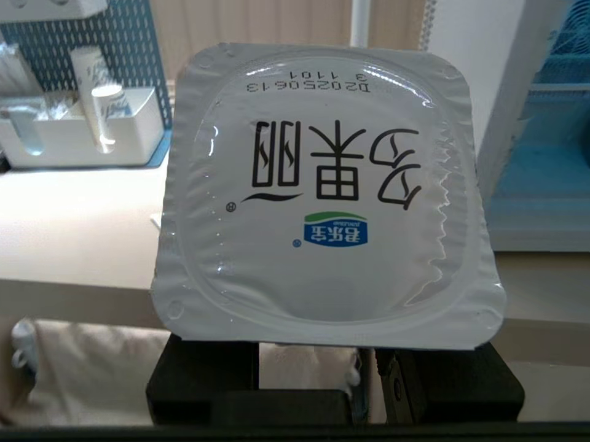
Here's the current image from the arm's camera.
Query: Work out how far pixel <131, 204> is from the camera's viewpoint. In metres, please. Roughly is fine.
Result: It's roughly 0.66 m from the lens.
Query: Please determine how far apart pixel <109, 165> and pixel <131, 204> are. In metres, please. Roughly is fine.
Result: Straight line: 0.15 m.
Query: Please verify whether the lens is less than 2 m from pixel <59, 347>. (Y/N)
Result: Y
Query: Check: pixel <109, 165> nearer than 2 m to camera? (Y/N)
Result: Y
Query: Which is farther away in this picture, pixel <589, 207> or pixel <119, 30>?
Result: Probably pixel <119, 30>.
